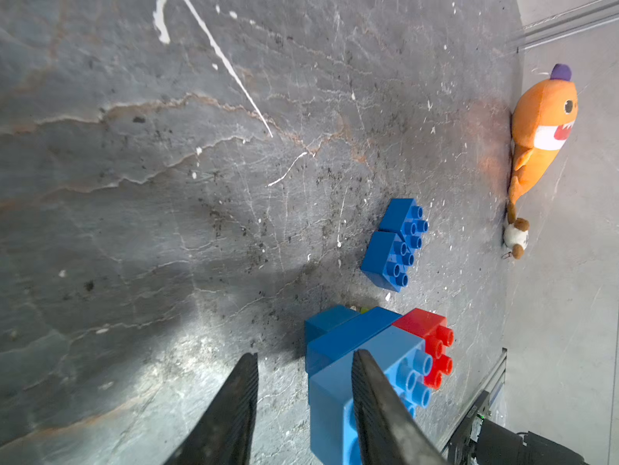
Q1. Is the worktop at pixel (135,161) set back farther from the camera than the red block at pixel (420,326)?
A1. nope

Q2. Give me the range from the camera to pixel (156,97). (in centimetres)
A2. Its depth is about 9.3 cm.

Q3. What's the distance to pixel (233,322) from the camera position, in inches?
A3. The depth is 4.9 in.

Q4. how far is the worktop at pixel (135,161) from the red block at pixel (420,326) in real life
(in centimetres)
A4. roughly 15.6 cm

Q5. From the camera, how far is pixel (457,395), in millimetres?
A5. That's 393 mm.

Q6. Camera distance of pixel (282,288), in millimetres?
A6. Approximately 143 mm.

